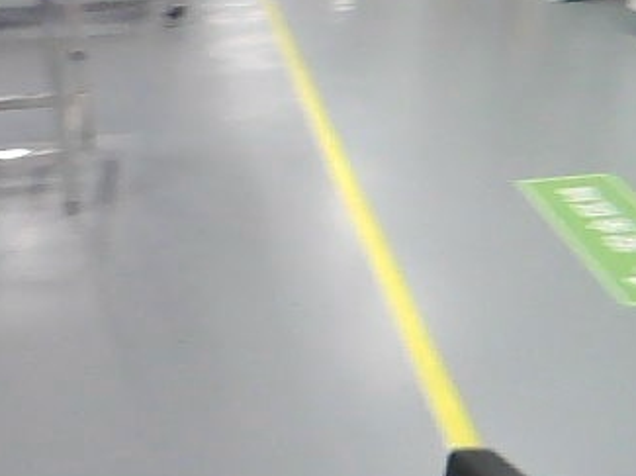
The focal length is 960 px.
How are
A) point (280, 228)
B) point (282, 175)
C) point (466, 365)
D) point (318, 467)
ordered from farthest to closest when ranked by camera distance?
point (282, 175) → point (280, 228) → point (466, 365) → point (318, 467)

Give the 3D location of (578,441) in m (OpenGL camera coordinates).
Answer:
(0.461, -0.365, -1.779)

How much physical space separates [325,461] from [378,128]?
70.67 inches

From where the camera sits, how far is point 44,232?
8.656ft

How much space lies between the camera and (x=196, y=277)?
238.3 centimetres

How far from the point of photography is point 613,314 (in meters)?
2.20

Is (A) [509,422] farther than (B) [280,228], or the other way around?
(B) [280,228]

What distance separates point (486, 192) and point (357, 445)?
4.047ft

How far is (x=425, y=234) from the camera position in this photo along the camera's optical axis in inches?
101.38

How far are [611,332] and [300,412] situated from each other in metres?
0.71

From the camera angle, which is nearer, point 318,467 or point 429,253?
point 318,467

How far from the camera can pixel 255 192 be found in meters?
2.85

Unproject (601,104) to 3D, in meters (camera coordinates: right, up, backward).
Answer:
(0.973, 0.457, -3.503)

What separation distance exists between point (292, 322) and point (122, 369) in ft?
1.32

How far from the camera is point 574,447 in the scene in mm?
1767

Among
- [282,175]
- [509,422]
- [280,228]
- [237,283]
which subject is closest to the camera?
[509,422]

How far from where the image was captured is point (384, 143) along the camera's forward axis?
10.551ft

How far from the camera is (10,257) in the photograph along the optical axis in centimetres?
249.8

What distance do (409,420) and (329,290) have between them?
0.54 m

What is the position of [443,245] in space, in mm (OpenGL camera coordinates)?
(317, -21, -2511)

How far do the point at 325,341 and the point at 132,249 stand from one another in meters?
0.70

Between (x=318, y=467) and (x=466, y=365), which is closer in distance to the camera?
(x=318, y=467)

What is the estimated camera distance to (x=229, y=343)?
2096mm
